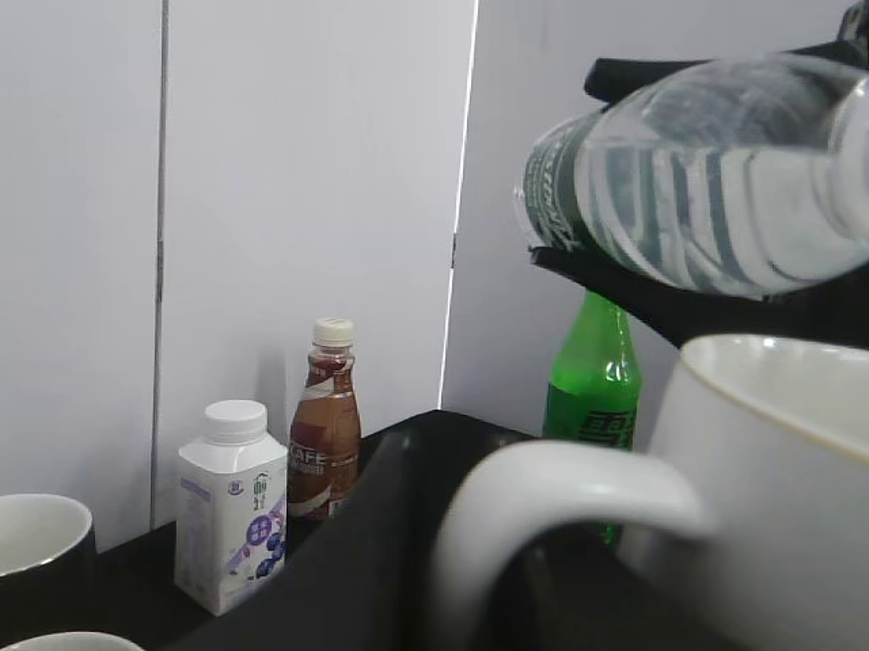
Query: How wide must the gripper open to fit around the brown drink bottle near (x=325, y=419)? I need it in cm. Return JSON.
Result: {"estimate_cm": 5}
Query: I'm trying to figure out if the dark mug near (x=41, y=541) or the green bottle near (x=591, y=385) is closer to the camera. Which? Return JSON.
Result: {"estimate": "dark mug"}
Query: length the brown drink bottle near (x=325, y=419) please
I need it in cm. Return JSON.
Result: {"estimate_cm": 16}
Query: Tell me the distance from the viewpoint to the brown drink bottle near (x=325, y=419). I need it in cm. Return JSON.
Result: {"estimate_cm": 53}
